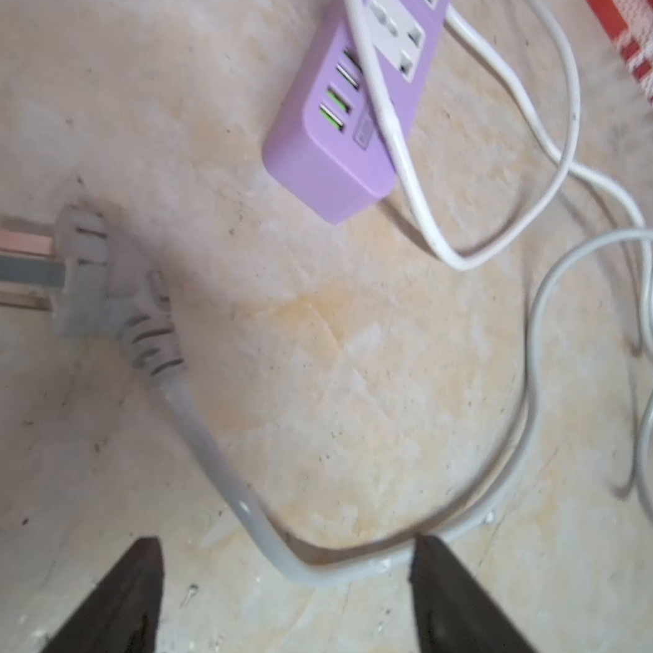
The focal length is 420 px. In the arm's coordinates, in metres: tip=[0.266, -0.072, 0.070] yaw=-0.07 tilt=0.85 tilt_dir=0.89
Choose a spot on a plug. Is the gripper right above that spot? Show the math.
Plug: pixel (101, 282)
Going straight down, the gripper lands at: (189, 506)
Offset right in the picture: about -0.035 m
Offset up in the picture: about 0.068 m
Picture right, in the arm's axes = (cos(yaw), sin(yaw)) = (cos(-0.07), sin(-0.07)) = (0.998, -0.070)
Picture up, in the arm's axes = (-sin(yaw), cos(yaw)) = (0.070, 0.998)
Move = offset right * picture right + offset up * picture up = -0.035 * (0.998, -0.070) + 0.068 * (0.070, 0.998) = (-0.030, 0.070) m
New position = tip + move = (0.266, -0.072) + (-0.030, 0.070) = (0.236, -0.002) m
Length of the move = sqrt((-0.030)^2 + 0.070^2) = 0.076 m
Lined up (within 0.02 m)? 0.076 >= 0.02, so no
